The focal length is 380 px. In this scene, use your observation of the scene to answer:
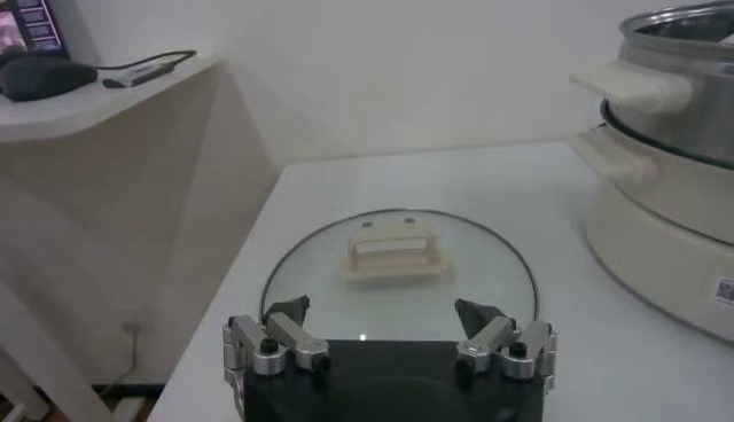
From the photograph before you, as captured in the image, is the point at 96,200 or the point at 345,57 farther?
the point at 96,200

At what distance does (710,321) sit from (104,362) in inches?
54.19

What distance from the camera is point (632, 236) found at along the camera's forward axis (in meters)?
0.330

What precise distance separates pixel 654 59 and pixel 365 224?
13.06 inches

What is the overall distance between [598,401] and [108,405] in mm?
1343

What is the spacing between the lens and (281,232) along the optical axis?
1.678ft

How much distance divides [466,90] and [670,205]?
39.5 centimetres

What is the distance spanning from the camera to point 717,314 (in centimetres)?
28.7

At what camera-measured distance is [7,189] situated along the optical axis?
2.622ft

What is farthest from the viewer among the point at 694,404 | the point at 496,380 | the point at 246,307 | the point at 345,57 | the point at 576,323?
the point at 345,57

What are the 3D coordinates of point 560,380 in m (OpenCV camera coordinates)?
(0.150, 0.131, 0.293)

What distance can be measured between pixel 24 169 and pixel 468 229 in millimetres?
893

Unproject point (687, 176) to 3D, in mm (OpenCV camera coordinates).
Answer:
(228, -26, 268)

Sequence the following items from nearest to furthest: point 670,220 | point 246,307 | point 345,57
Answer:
point 670,220, point 246,307, point 345,57

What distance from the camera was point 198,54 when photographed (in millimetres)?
584

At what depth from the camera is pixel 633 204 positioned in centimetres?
32.3

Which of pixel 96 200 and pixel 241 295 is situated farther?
pixel 96 200

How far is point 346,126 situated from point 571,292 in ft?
1.484

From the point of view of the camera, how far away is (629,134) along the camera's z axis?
0.997ft

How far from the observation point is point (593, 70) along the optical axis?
1.015 feet

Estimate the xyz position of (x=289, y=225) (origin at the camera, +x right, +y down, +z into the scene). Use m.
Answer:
(-0.110, 0.017, 0.523)

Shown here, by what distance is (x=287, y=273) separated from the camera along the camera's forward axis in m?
0.435

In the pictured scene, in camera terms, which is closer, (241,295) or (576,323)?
(576,323)
